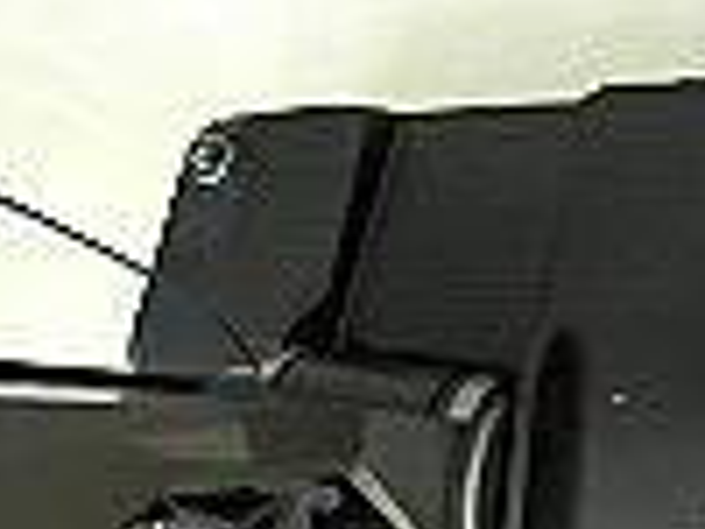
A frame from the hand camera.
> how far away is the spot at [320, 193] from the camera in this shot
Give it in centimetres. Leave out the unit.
59.0
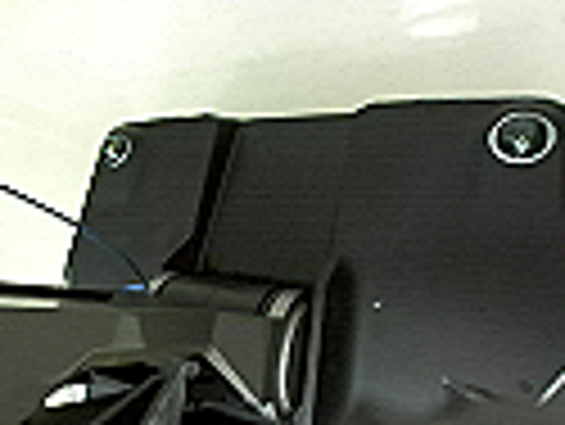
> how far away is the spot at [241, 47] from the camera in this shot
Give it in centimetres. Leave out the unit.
92.5
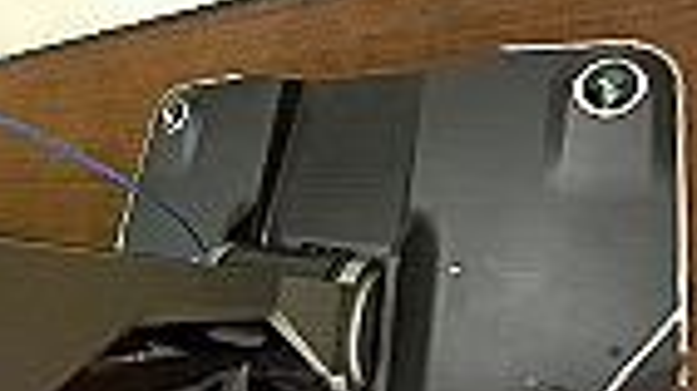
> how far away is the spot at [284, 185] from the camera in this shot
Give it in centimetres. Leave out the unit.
58.0
